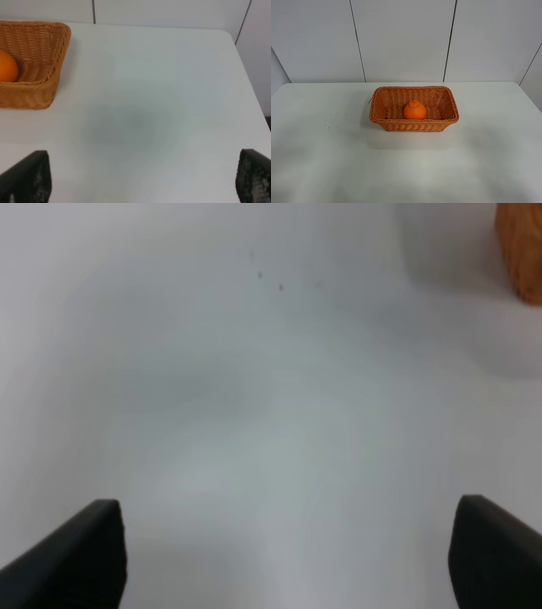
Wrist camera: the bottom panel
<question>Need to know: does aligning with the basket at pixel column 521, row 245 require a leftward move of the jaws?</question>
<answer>no</answer>
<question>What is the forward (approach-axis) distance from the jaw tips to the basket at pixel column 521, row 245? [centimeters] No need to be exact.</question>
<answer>25 cm</answer>
